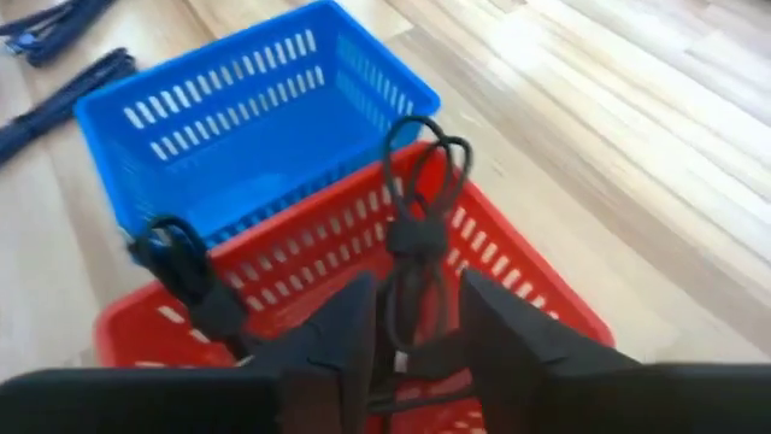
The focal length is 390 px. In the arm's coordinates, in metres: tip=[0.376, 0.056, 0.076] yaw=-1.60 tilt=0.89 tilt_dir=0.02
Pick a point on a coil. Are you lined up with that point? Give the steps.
Coil: pixel (418, 303)
Going straight down, the gripper lands at: (416, 328)
Gap right in the picture ≈ 0.001 m
Gap up in the picture ≈ 0.009 m
Picture right, in the arm's axes = (cos(yaw), sin(yaw)) = (cos(-1.60), sin(-1.60)) = (-0.029, -1.000)
Picture up, in the arm's axes = (-sin(yaw), cos(yaw)) = (1.000, -0.029)
Move = gap right · picture right + gap up · picture up = 0.001 · (-0.029, -1.000) + 0.009 · (1.000, -0.029) = (0.009, -0.001) m
Target = tip + move = (0.376, 0.056) + (0.009, -0.001) = (0.385, 0.055) m
Length of the move = √(0.009² + (-0.001)²) = 0.009 m
Lined up (within 0.02 m)? 0.009 < 0.02, so yes
